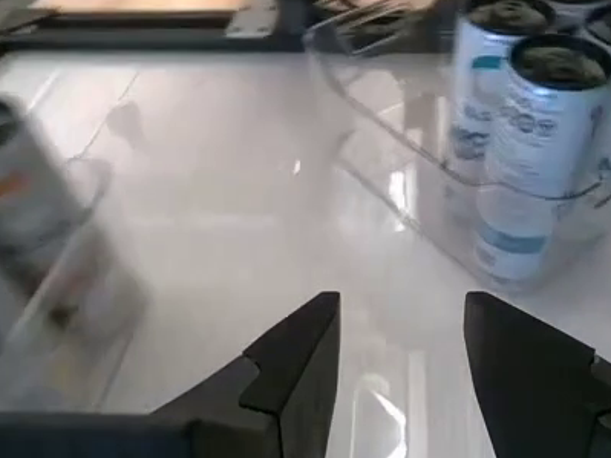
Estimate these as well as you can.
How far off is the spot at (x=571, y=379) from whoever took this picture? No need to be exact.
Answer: 6 centimetres
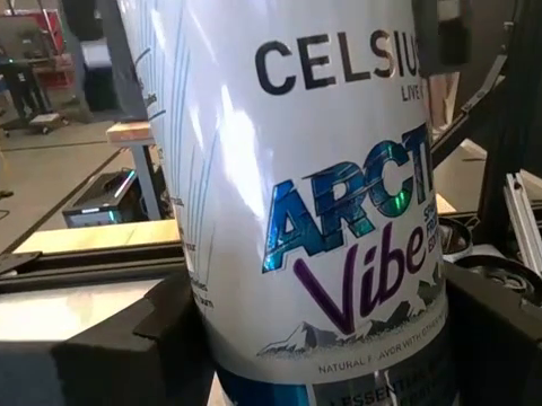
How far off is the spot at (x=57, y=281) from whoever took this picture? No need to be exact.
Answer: 54 centimetres
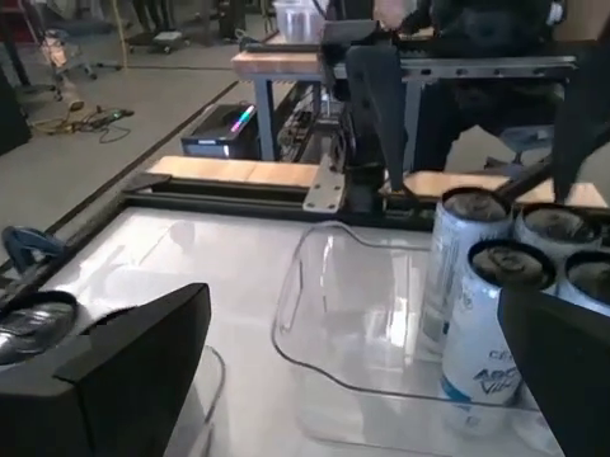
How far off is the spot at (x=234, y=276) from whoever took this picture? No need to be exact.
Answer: 51 centimetres
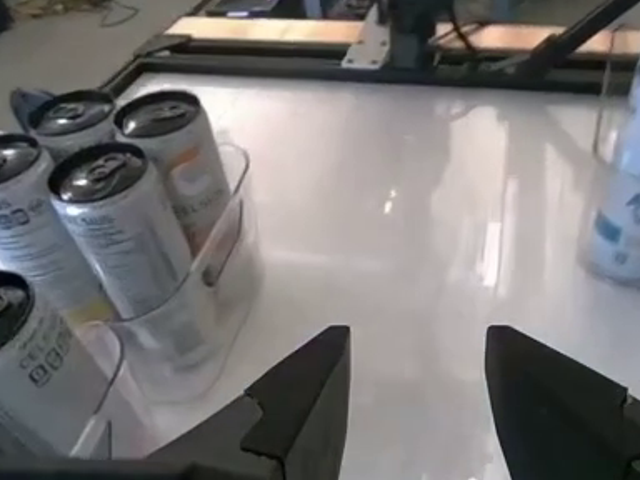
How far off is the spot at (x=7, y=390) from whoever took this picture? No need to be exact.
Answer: 23 centimetres
